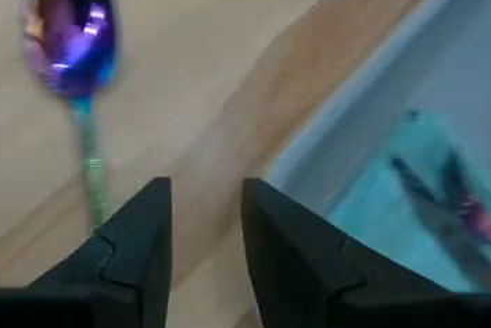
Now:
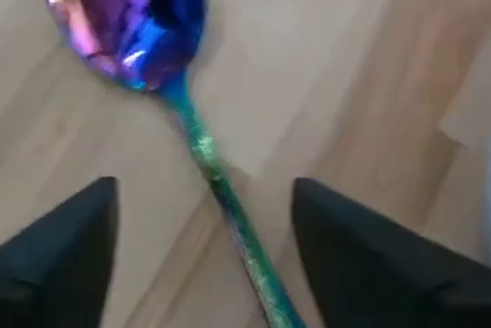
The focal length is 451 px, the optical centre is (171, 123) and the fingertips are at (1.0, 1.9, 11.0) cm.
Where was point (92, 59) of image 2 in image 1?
[37, 61]
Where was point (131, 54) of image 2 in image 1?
[59, 63]
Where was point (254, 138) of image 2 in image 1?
[123, 148]
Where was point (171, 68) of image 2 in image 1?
[81, 89]
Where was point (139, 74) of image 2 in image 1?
[60, 85]
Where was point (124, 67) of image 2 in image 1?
[52, 71]
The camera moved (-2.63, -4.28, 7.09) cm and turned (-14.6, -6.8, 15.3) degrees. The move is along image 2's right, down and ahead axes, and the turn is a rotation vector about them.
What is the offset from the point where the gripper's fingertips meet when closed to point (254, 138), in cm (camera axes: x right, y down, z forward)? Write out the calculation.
Match in image 1: (123, 148)
Lens distortion: small
Corrected for the turn = (123, 148) rotated by (14.6, 6.8, -15.3) degrees = (169, 38)
Parallax in y = 38 - 138 = -100 px
Pixels from centre = 38 - 123 = -85 px
Depth = (focal length * move down - pixels from centre * move ahead) / parallax = (451 * (-4.28) - (-85) * 7.09) / (-100) = (-1930.28 - (-602.65)) / (-100) = -1327.63 / (-100) = 13.3 cm
Right of the camera = (x - centre x) * depth / focal length = (254 - 171) * 13.3 / 451 = 2.4 cm
Down from the camera = (y - centre y) * depth / focal length = (138 - 123) * 13.3 / 451 = 0.4 cm
Offset = (right, down, depth) - fingertips = (2.4, 0.4, 13.3) - (1.0, 1.9, 11.0) = (1.4, -1.5, 2.3) cm
Would the fingertips close on that exact spot? no
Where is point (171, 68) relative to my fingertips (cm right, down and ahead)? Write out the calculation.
Match in image 1: (81, 89)
Lens distortion: small
Corrected for the turn = (81, 89) rotated by (14.6, 6.8, -15.3) degrees = (111, -9)
Parallax in y = -9 - 68 = -77 px
Pixels from centre = -9 - 123 = -132 px
Depth = (focal length * move down - pixels from centre * move ahead) / parallax = (451 * (-4.28) - (-132) * 7.09) / (-77) = (-1930.28 - (-935.88)) / (-77) = -994.4 / (-77) = 12.9 cm
Right of the camera = (x - centre x) * depth / focal length = (171 - 171) * 12.9 / 451 = 0.0 cm
Down from the camera = (y - centre y) * depth / focal length = (68 - 123) * 12.9 / 451 = -1.6 cm
Offset = (right, down, depth) - fingertips = (0.0, -1.6, 12.9) - (1.0, 1.9, 11.0) = (-1.0, -3.5, 1.9) cm
Would the fingertips close on that exact spot? no
